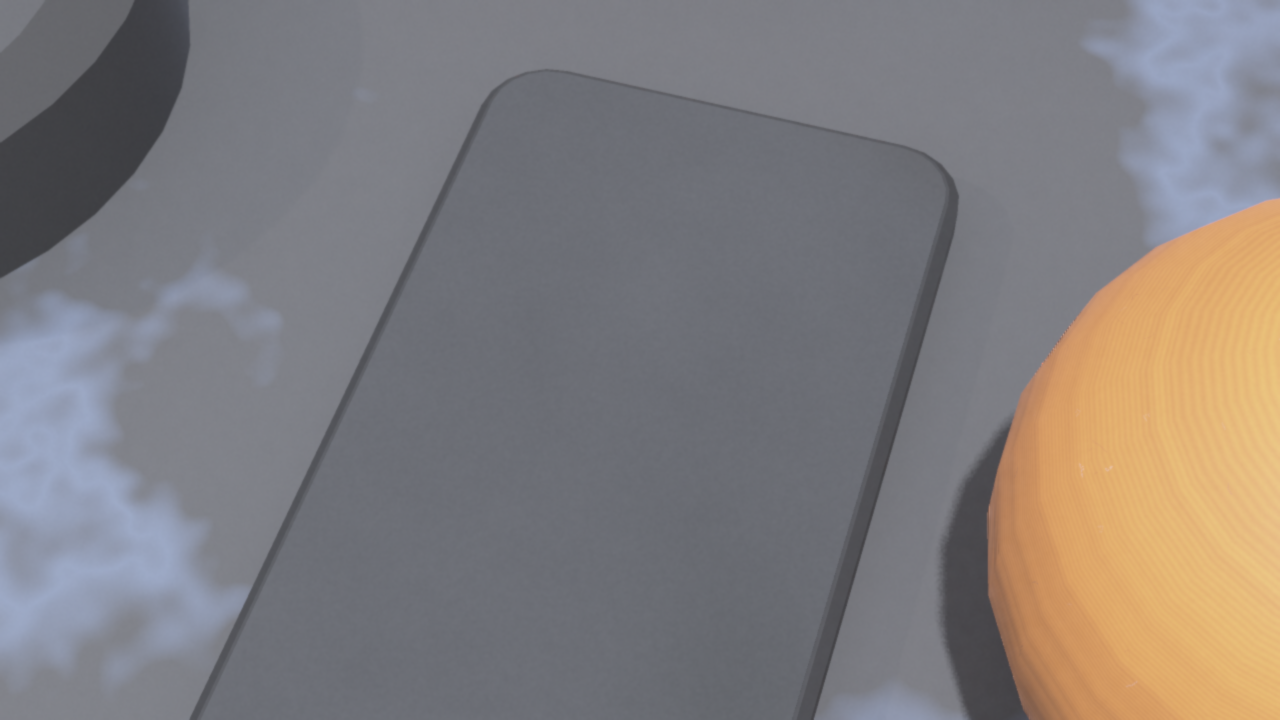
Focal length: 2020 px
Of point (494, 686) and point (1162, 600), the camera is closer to point (1162, 600).
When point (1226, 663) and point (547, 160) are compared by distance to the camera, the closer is point (1226, 663).
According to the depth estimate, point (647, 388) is 0.27 m from the camera.
